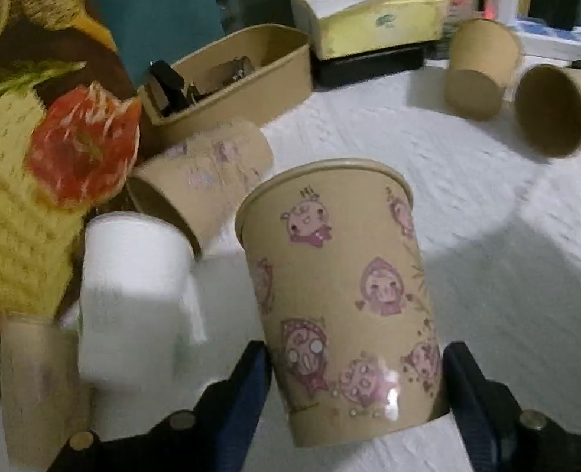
**Question:** Give the depth of the patterned paper cup at (341,290) relative to the camera. Answer in cm. Reply in plain English.
**Answer:** The z-distance from the camera to the patterned paper cup at (341,290) is 10.1 cm.

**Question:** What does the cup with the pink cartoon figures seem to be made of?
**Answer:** It seems to be made of paper or thin card.

**Question:** Need the farther of the white textured table at (507,219) and the white paper cup at (132,290) from the camera. Reply in plain English.
**Answer:** Ranking the white textured table at (507,219) and the white paper cup at (132,290) by depth, the farther comes out as the white textured table.

**Question:** Quick one: depth of the spot at (377,18), in cm? Reply in plain English.
**Answer:** Along the camera's viewing axis, the spot at (377,18) is 27.1 cm out.

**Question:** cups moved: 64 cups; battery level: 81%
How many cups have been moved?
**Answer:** 64 cups have been moved.

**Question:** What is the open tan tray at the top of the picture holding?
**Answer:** The open tan tray has some small black objects in it.

**Question:** The spot at pixel (91,260) to the white paper cup at (132,290), how far, in cm? Reply in plain English.
**Answer:** The white paper cup at (132,290) lies at a distance from the spot at pixel (91,260) of about 3.4 cm.

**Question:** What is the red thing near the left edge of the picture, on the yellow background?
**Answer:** a red flower shape

